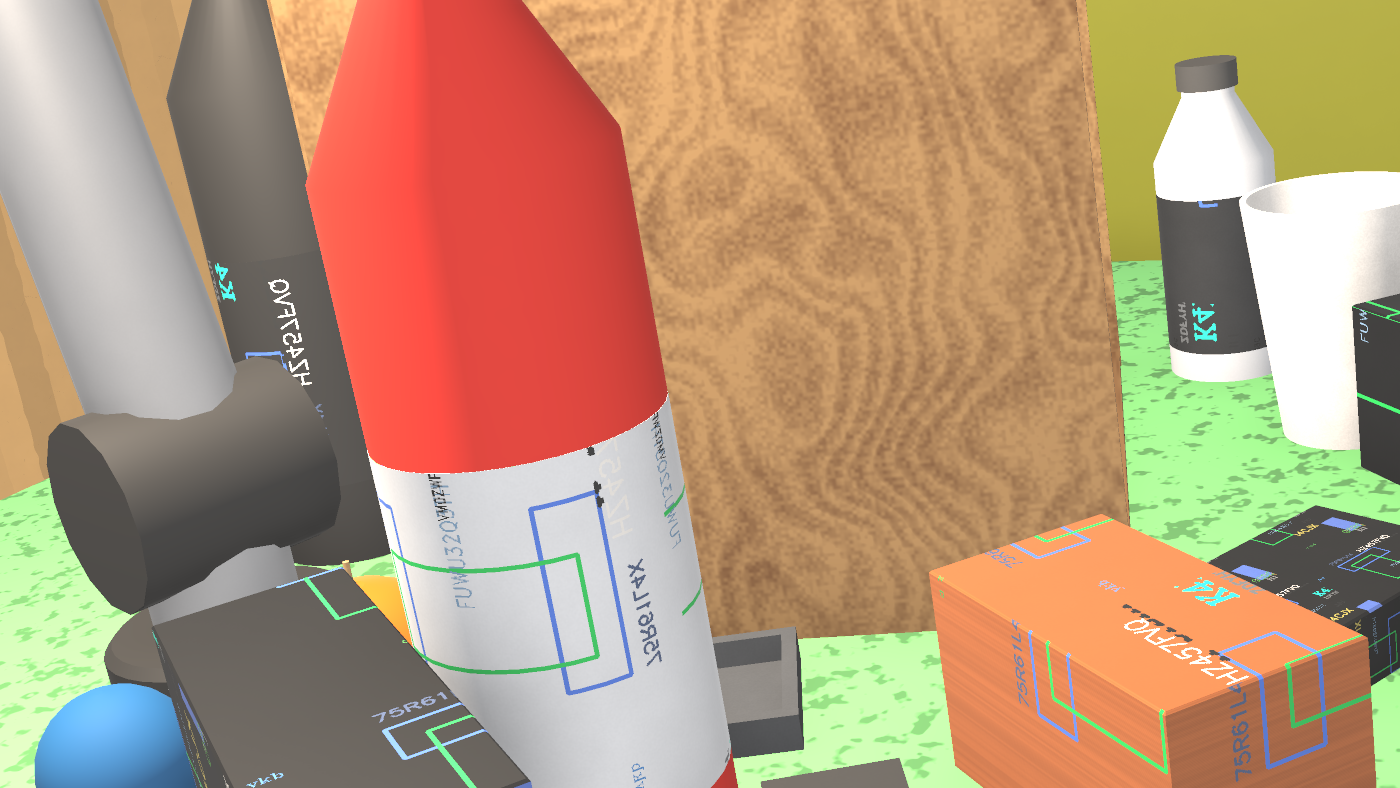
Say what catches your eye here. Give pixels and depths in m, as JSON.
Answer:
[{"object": "bottle", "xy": [1210, 225], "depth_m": 0.879}, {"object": "cup", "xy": [1321, 290], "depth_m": 0.762}]

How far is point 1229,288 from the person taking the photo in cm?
88.6

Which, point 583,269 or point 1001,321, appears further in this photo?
point 1001,321

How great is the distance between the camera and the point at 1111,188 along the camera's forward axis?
1.169m

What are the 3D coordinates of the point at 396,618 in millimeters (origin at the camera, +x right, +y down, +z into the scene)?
(-111, 82, 644)

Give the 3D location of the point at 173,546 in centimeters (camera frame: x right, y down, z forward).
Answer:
(-20.0, 5.8, 66.6)

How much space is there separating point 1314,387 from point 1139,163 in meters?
0.398

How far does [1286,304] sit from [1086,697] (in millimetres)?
349

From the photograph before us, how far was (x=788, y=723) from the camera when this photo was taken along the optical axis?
0.609m

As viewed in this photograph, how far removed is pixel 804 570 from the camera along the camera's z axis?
0.686 m

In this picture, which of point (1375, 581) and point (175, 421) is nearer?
point (1375, 581)

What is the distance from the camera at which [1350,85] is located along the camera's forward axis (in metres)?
1.067

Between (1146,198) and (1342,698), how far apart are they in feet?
2.380

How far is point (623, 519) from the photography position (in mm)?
481

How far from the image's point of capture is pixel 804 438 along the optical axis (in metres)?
0.669

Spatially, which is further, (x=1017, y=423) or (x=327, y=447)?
(x=327, y=447)

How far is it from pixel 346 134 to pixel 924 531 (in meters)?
0.303

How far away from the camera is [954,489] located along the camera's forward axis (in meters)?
0.663
